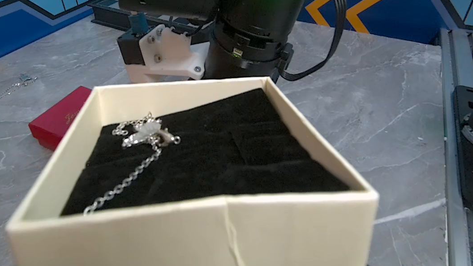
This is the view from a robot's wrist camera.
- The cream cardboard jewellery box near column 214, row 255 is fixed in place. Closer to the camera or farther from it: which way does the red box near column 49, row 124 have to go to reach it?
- Closer
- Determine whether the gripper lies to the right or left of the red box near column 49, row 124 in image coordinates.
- Right
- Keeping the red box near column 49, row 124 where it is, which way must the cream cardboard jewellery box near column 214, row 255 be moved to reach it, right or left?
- Left
